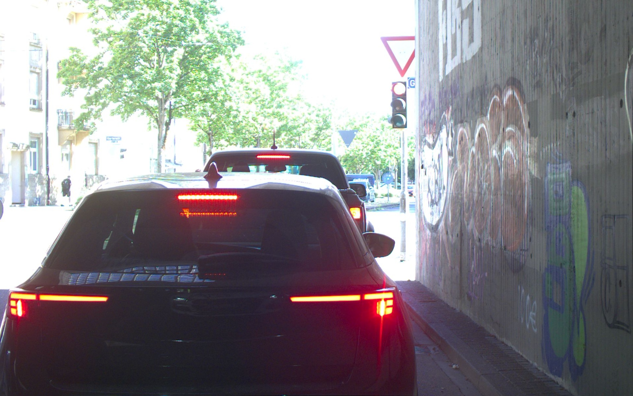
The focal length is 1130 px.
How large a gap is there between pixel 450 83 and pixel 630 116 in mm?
7183

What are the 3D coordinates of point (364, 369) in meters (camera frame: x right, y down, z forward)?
(0.19, 0.67, 4.39)

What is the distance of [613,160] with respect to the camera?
265 inches

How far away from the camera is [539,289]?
860 cm

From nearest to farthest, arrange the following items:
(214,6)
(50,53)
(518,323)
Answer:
(518,323) < (214,6) < (50,53)

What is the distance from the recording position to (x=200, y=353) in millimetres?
4307

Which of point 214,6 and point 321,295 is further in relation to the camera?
point 214,6

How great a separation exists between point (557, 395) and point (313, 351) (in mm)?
3705

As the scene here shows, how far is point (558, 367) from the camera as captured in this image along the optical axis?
7.96 meters

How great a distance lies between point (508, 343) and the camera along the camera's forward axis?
9.86 metres

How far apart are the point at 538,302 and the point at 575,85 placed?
1.89m

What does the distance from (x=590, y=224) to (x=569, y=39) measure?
4.39 feet

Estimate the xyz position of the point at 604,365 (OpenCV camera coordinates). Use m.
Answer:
(1.75, 1.02, 6.79)

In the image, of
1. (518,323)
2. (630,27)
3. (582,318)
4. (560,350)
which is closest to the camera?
(630,27)

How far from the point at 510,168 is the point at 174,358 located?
593 centimetres

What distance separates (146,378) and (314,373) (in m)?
0.63

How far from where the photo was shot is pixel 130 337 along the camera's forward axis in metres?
4.32

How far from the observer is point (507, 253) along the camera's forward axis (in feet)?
32.3

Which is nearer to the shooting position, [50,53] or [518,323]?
[518,323]

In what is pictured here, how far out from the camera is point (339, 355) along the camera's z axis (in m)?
4.32

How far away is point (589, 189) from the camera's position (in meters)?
7.13

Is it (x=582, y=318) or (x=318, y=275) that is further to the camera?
(x=582, y=318)

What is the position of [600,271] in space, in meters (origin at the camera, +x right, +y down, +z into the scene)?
(1.75, 0.47, 6.90)
